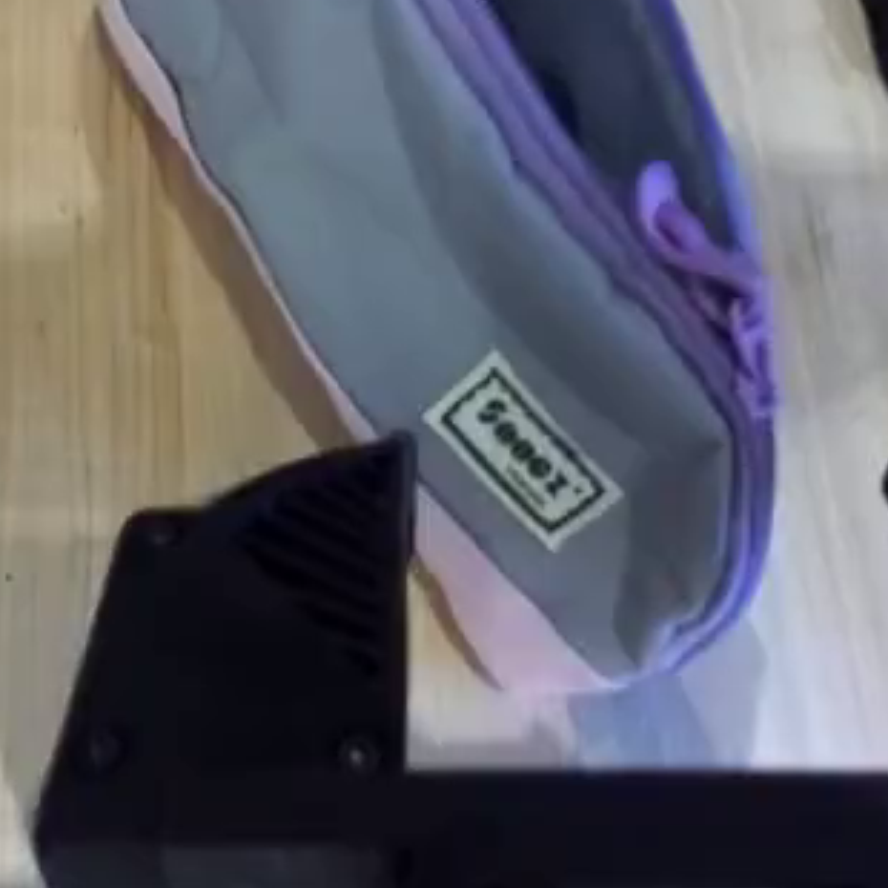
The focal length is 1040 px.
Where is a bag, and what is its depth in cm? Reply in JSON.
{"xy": [459, 153], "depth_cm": 18.6}
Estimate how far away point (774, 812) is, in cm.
9.3
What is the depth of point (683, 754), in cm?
26.4
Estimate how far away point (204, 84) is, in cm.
21.8
